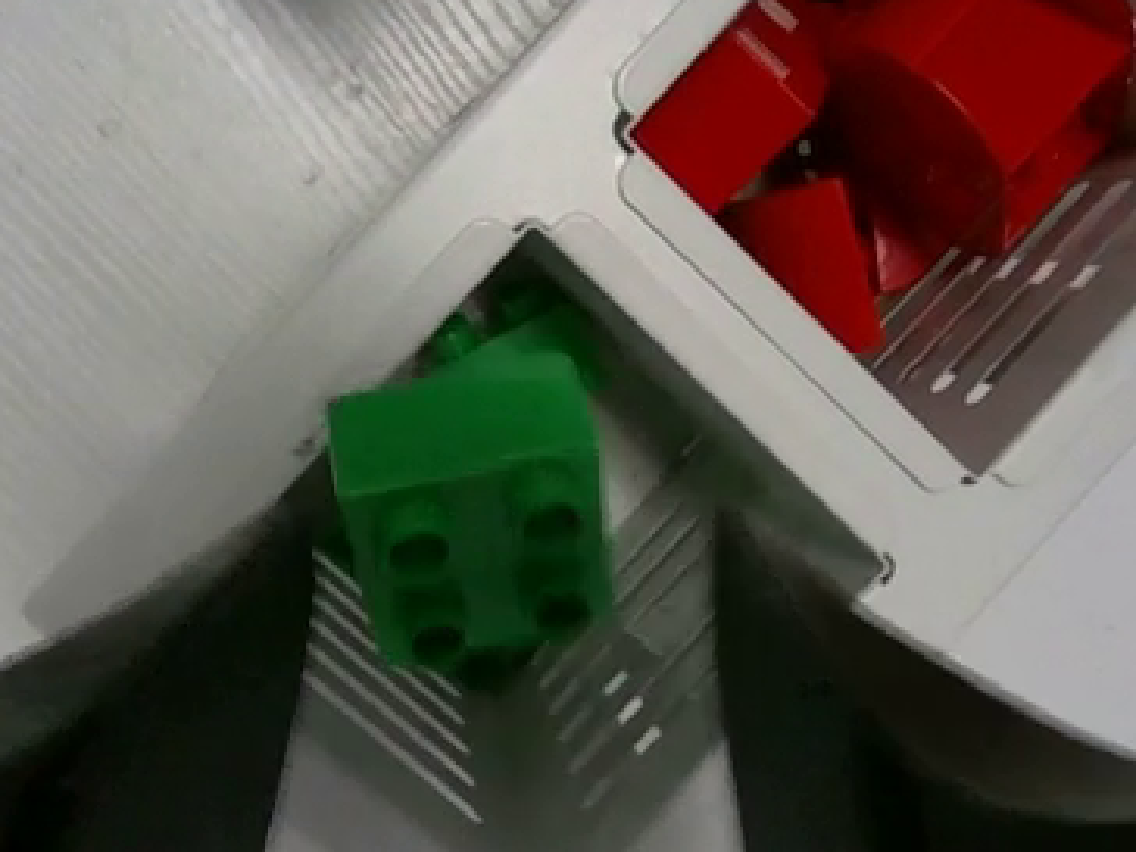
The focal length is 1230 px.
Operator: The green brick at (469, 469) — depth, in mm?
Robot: I'd estimate 140 mm.
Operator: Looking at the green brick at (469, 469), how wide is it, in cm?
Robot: 3.0 cm, roughly.
